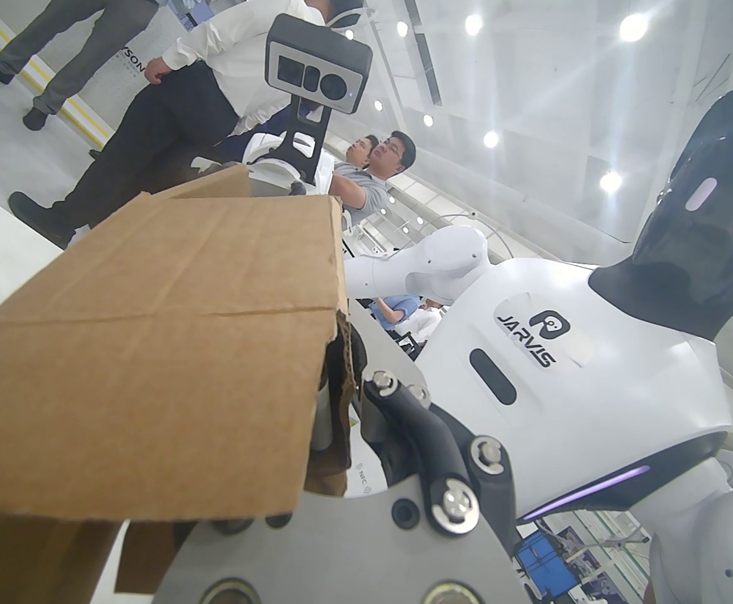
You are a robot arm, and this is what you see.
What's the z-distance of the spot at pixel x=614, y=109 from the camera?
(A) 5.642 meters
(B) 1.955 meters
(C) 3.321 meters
(C)
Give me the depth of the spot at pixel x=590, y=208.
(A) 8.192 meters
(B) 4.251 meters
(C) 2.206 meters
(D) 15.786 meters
(B)
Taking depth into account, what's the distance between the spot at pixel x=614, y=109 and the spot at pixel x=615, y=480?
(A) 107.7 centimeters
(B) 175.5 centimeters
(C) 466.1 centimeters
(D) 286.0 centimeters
(C)
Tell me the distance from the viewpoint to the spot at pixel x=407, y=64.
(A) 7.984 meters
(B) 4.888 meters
(B)
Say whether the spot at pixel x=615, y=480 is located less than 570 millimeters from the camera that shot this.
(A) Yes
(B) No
(A)
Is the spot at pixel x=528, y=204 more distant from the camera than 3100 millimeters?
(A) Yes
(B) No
(A)
